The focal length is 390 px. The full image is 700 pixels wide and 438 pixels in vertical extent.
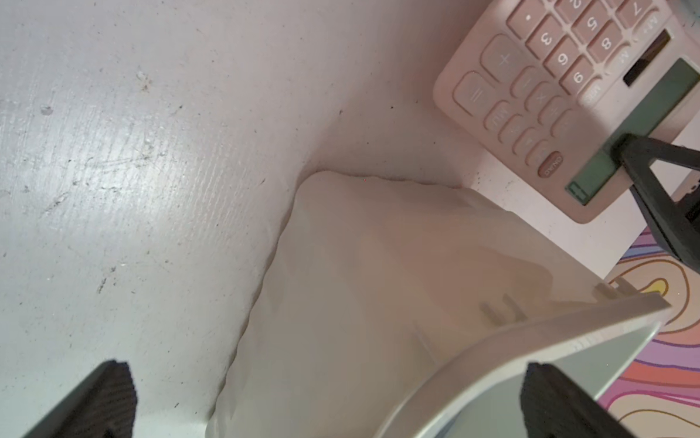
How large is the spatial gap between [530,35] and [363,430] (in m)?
0.192

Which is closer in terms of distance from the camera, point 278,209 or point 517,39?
point 517,39

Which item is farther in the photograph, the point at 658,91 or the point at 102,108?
the point at 658,91

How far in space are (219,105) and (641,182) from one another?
0.256m

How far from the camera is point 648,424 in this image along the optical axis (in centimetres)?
68.5

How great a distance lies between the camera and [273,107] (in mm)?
199

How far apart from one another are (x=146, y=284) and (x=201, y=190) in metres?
0.064

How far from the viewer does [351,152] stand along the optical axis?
9.56 inches

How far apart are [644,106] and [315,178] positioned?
20.8cm

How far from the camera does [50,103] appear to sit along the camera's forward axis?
0.498ft

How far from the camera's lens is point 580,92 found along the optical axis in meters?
0.224

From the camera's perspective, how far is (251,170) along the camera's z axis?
0.708 feet

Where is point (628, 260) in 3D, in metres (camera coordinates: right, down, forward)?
(0.490, 0.064, 0.708)

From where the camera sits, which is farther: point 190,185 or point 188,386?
point 188,386

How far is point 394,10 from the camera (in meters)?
0.197

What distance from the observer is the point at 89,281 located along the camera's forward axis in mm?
210

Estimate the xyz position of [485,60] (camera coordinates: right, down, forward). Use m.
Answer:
(0.073, -0.080, 0.202)

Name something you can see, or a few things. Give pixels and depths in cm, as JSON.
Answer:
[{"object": "small pink calculator", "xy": [571, 61], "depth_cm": 21.3}]
